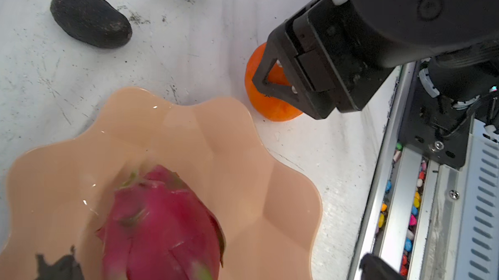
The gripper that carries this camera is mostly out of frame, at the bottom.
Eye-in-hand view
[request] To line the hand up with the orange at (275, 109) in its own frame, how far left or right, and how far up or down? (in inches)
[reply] 2.1 in to the right, 1.2 in down.
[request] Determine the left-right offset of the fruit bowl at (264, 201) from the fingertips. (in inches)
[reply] 1.5 in to the right.
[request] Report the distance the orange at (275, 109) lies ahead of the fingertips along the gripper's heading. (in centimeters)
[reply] Around 18.4 cm.
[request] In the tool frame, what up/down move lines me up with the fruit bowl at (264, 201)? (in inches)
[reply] 3.5 in down.
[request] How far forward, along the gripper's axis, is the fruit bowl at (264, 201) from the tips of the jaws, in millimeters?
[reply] Around 128 mm.
